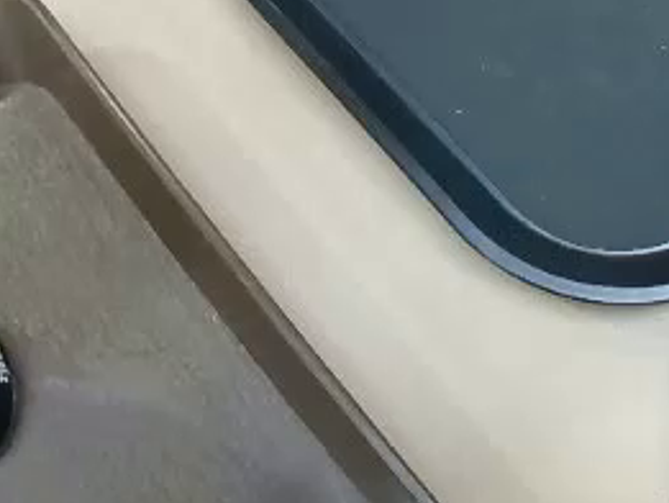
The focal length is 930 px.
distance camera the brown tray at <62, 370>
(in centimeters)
About 26.3 centimeters
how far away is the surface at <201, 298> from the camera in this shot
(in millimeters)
About 258 millimeters
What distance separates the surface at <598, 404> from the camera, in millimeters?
About 234 millimeters
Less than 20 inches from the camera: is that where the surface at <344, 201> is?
Yes
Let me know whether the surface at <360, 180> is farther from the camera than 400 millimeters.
No
